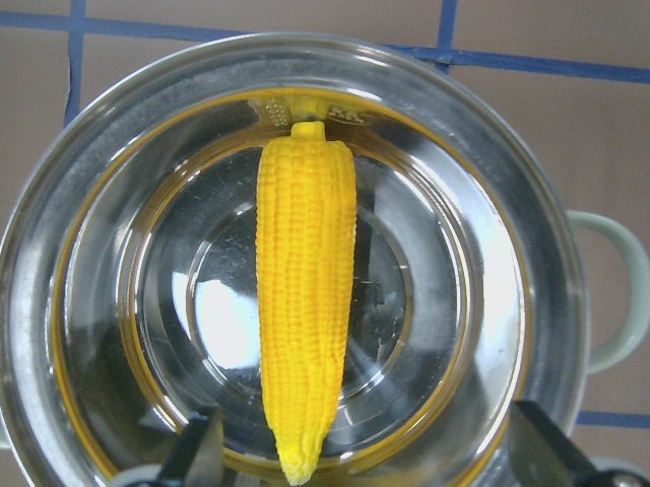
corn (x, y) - (307, 305)
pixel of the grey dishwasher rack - Not in frame.
